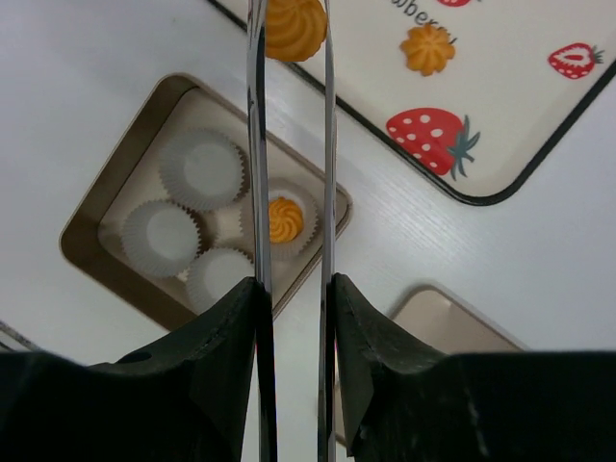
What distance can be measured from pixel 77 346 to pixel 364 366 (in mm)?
418

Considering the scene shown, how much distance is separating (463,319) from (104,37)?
0.423 meters

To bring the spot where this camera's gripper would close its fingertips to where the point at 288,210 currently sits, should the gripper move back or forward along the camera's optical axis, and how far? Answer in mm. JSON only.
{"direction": "forward", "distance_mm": 197}

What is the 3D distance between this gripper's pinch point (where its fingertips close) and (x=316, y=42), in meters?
0.098

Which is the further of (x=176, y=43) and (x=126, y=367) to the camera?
(x=176, y=43)

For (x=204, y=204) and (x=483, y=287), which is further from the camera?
(x=483, y=287)

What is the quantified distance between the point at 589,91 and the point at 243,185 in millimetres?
311

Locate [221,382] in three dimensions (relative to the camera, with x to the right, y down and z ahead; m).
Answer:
(-0.018, 0.030, 0.077)

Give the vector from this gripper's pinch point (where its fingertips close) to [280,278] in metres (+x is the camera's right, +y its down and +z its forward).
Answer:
(-0.023, 0.024, 0.217)

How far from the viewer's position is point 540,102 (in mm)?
333

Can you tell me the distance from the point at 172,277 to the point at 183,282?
11 mm

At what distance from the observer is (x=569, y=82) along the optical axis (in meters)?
0.330

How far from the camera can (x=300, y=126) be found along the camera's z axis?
347 mm

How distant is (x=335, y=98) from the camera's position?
329 millimetres

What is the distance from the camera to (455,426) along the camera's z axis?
0.103ft

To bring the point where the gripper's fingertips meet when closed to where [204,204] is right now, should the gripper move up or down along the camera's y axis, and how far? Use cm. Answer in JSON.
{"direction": "up", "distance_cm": 4.5}

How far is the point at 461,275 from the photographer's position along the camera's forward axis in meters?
0.362

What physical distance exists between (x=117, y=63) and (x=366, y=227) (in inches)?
10.74

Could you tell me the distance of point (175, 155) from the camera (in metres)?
0.334

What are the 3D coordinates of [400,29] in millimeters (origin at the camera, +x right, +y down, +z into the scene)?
(79, -178, 329)

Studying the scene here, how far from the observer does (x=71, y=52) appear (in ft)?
1.122

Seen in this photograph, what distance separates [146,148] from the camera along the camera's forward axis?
350mm

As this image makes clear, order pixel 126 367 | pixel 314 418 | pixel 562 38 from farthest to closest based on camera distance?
pixel 314 418
pixel 562 38
pixel 126 367

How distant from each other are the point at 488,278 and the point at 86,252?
1.220 ft

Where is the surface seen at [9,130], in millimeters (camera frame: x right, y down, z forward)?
(-283, -97, 354)

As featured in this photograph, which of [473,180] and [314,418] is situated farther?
[314,418]

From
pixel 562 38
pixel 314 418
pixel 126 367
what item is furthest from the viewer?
pixel 314 418
